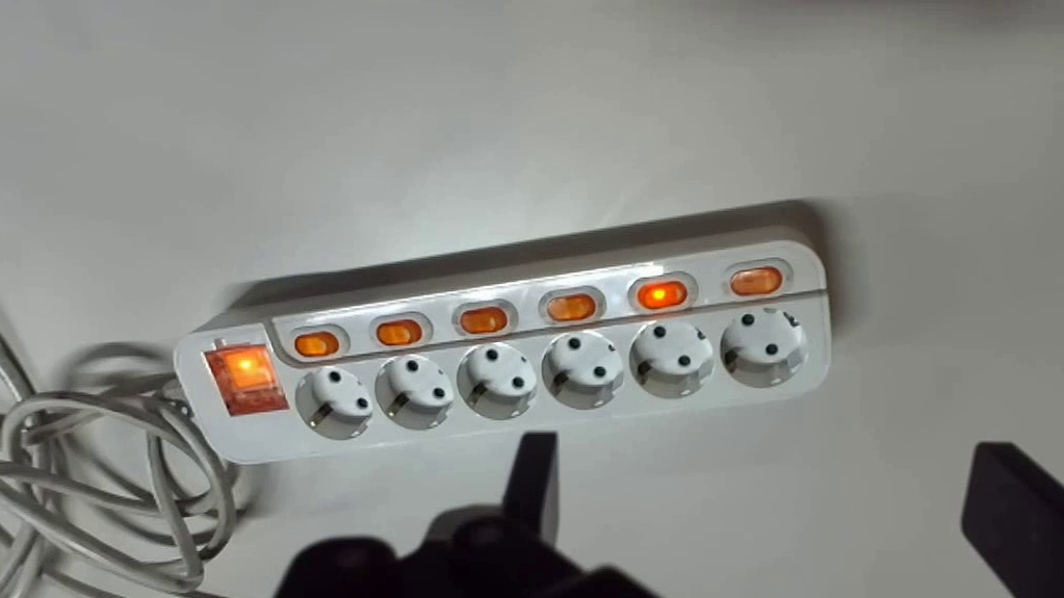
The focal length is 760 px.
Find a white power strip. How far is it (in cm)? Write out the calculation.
Position in the image: (536, 334)
Opposite edges: (184, 389), (828, 307)
Size in the image = √((828 - 184)² + (389 - 307)²) = 649 px
Actual size ≈ 31.0 cm
Depth = focal length · actual size / size in the image = 760 · 31.0 / 649 = 36.3 cm
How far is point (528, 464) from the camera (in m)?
0.142
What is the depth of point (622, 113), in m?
0.342
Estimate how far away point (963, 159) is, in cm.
33.9
